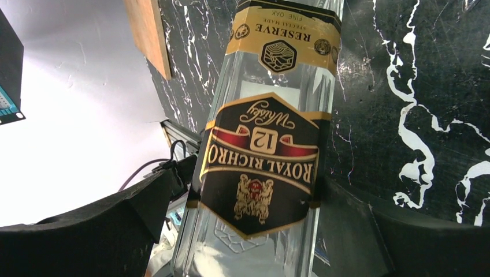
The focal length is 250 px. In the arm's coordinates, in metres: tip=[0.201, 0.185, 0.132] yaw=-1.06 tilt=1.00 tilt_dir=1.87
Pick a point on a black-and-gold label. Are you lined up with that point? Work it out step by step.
Black-and-gold label: pixel (286, 31)
Spot straight below the gripper: (365, 111)
Error right in the picture ≈ -0.015 m
Error up in the picture ≈ 0.071 m
Picture right, in the arm's axes = (cos(yaw), sin(yaw)) = (cos(-1.06), sin(-1.06)) = (0.489, -0.872)
Picture up, in the arm's axes = (-sin(yaw), cos(yaw)) = (0.872, 0.489)
Move = error right × picture right + error up × picture up = -0.015 × (0.489, -0.872) + 0.071 × (0.872, 0.489) = (0.055, 0.048) m
New position = tip + move = (0.201, 0.185) + (0.055, 0.048) = (0.256, 0.233) m
Length of the move = √(0.055² + 0.048²) = 0.073 m
Lined up (within 0.02 m)? 0.073 ≥ 0.02, so no
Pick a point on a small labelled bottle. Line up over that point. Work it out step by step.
Small labelled bottle: pixel (247, 234)
Spot straight below the gripper: (365, 111)
Error right in the picture ≈ 0.039 m (measured in the arm's xy plane; from this camera angle, the point appears left of the landing spot)
Error up in the picture ≈ 0.010 m (measured in the arm's xy plane; from this camera angle, the point appears below the landing spot)
Picture right, in the arm's axes = (cos(yaw), sin(yaw)) = (cos(-1.06), sin(-1.06)) = (0.489, -0.872)
Picture up, in the arm's axes = (-sin(yaw), cos(yaw)) = (0.872, 0.489)
Move = error right × picture right + error up × picture up = 0.039 × (0.489, -0.872) + 0.010 × (0.872, 0.489) = (0.028, -0.029) m
New position = tip + move = (0.201, 0.185) + (0.028, -0.029) = (0.229, 0.156) m
Length of the move = √(0.028² + (-0.029)²) = 0.040 m
Lined up to begin with (within 0.02 m)? 0.040 ≥ 0.02, so no
